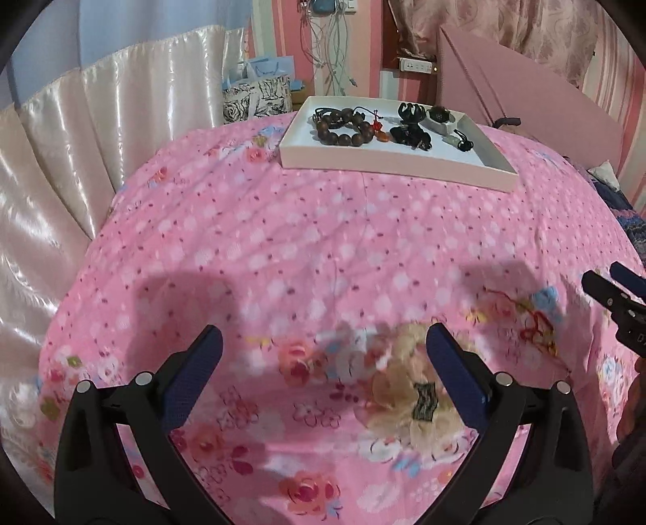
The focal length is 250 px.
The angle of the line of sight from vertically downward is 37 deg.
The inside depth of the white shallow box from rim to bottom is 3 cm.
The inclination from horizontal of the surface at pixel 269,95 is 72 deg.
